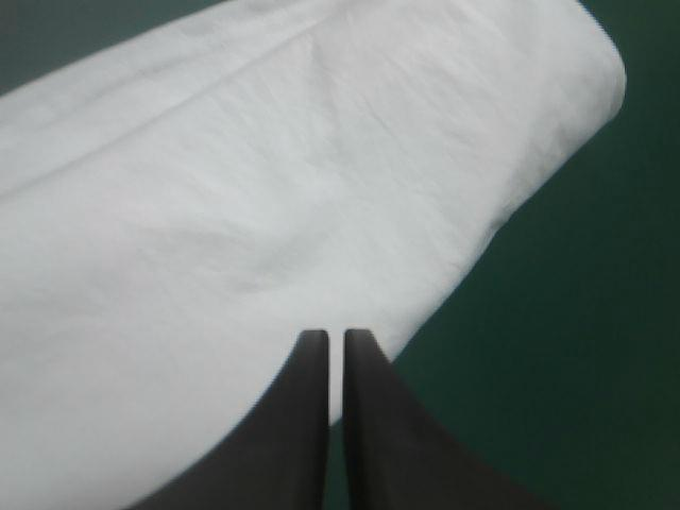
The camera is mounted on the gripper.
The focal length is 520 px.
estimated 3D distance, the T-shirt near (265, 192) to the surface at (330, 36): 93 mm.
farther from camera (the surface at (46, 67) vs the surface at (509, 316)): The surface at (509, 316).
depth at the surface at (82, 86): 212 mm.
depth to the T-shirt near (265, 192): 224 mm.
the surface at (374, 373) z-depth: 94 mm.
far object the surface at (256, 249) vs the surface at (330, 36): The surface at (330, 36).
